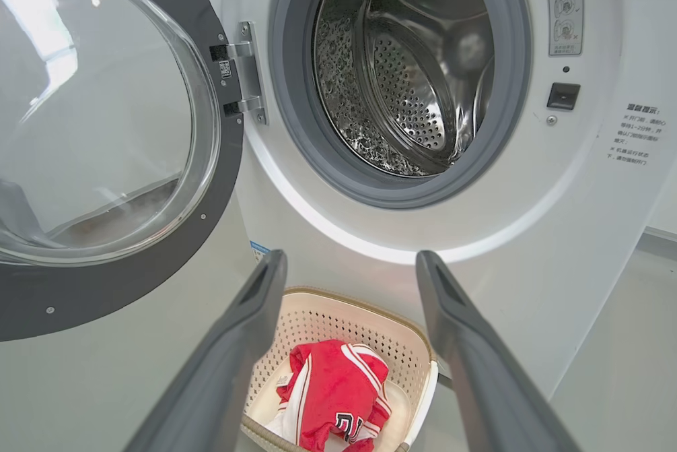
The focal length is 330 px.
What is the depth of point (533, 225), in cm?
32.9
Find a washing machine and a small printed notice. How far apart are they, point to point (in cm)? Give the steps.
Washing machine: at (453, 121), depth ≈ 68.5 cm
Small printed notice: at (642, 128), depth ≈ 24.4 cm
Difference across the image ≈ 17.9 cm
Depth difference = 68.5 − 24.4 = 44.1 cm
Straight-line distance = √(difference across the image² + depth difference²) = √(17.9² + 44.1²) = 47.6 cm
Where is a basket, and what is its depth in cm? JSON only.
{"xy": [322, 316], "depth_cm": 56.4}
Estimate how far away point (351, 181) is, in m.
0.465
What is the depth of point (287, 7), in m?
0.389
